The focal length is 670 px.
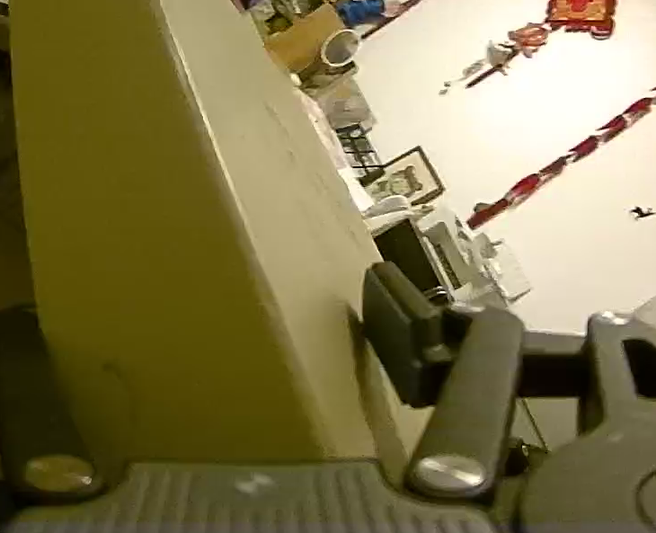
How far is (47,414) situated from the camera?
75mm

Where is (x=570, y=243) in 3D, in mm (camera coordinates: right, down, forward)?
(833, -52, 2213)

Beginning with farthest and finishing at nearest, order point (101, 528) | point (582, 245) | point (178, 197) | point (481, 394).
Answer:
point (582, 245) → point (178, 197) → point (481, 394) → point (101, 528)

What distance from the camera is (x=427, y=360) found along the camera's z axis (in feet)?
0.356

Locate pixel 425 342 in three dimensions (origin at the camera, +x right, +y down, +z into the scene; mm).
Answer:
(16, 13, 111)

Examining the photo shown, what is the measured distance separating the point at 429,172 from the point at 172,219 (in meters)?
2.592

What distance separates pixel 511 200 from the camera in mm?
2403

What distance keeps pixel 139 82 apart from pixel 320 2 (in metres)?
3.410

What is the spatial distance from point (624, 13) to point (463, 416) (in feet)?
9.406

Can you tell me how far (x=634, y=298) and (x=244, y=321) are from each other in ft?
7.092

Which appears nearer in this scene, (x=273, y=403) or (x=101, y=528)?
(x=101, y=528)

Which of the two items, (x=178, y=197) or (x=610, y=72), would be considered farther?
(x=610, y=72)

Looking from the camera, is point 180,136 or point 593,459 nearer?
point 593,459

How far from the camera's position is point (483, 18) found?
287.3 centimetres

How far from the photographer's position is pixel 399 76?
9.792 feet

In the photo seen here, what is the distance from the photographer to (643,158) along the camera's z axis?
85.96 inches

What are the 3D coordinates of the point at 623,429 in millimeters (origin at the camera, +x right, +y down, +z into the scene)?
(34, 20, 71)

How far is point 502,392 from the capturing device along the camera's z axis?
0.085 meters

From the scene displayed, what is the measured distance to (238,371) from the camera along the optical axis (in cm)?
9.3

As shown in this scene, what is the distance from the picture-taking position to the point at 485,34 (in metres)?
2.822

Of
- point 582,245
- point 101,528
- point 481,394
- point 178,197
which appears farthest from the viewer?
point 582,245

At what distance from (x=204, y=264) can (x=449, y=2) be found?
323.9cm

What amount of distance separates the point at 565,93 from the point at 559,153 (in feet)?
0.898
